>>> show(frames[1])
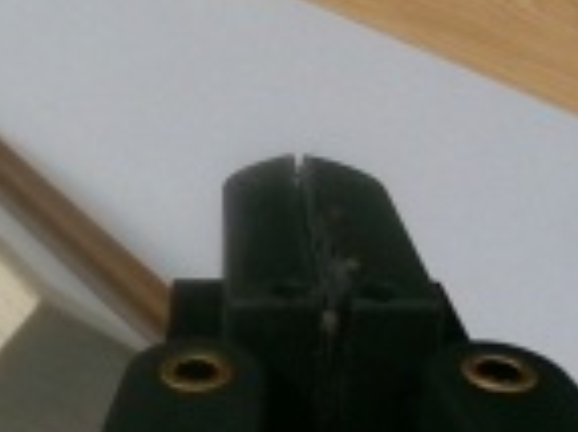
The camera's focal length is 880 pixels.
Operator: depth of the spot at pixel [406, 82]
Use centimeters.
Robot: 36.3 cm
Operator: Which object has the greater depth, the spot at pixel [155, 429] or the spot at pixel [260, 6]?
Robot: the spot at pixel [260, 6]
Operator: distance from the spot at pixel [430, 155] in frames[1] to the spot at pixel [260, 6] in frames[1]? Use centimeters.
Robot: 11.9 cm
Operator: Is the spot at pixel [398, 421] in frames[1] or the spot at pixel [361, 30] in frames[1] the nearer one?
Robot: the spot at pixel [398, 421] in frames[1]
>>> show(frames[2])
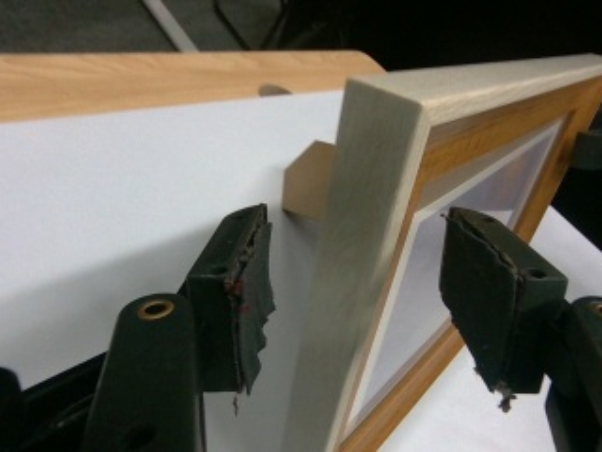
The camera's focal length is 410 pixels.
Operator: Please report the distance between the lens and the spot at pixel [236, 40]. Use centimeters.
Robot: 168.0 cm
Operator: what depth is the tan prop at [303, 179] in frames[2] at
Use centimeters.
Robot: 30.0 cm
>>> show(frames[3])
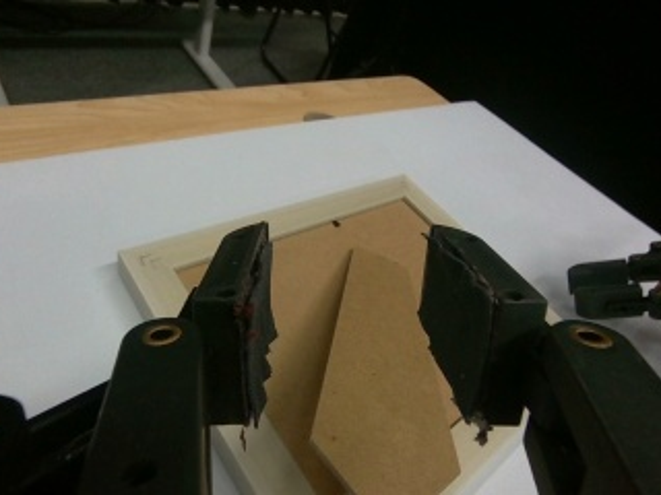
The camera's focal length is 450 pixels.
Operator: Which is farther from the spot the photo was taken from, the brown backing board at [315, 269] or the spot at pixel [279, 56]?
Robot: the spot at pixel [279, 56]
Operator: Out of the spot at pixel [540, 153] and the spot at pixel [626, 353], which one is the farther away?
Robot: the spot at pixel [540, 153]
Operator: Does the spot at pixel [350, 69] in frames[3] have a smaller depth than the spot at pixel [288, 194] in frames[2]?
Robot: nope
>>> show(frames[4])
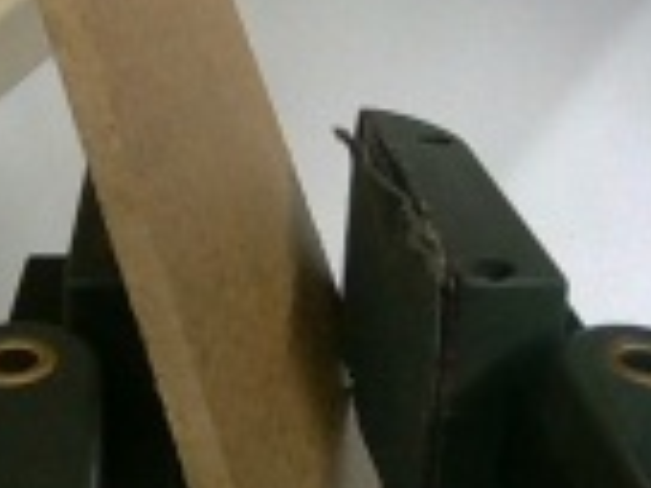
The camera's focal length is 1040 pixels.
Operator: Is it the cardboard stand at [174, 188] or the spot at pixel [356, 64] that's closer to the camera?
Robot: the cardboard stand at [174, 188]
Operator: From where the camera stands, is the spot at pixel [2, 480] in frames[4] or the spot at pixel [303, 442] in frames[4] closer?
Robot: the spot at pixel [2, 480] in frames[4]
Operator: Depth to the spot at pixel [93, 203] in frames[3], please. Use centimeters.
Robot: 28.6 cm
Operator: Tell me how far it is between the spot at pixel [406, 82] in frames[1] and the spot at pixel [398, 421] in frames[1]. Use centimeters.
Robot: 29.3 cm
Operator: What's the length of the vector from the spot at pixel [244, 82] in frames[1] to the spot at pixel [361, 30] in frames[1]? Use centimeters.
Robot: 5.9 cm
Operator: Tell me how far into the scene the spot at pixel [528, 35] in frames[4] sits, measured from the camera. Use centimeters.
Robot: 22.7 cm
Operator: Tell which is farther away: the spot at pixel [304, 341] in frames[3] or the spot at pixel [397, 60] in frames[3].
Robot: the spot at pixel [397, 60] in frames[3]
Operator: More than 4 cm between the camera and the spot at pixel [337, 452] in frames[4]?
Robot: yep
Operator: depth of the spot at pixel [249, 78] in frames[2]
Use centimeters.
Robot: 45.7 cm
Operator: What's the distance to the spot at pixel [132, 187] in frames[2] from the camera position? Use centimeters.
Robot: 27.7 cm
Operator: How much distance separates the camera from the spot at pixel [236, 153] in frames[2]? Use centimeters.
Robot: 33.9 cm
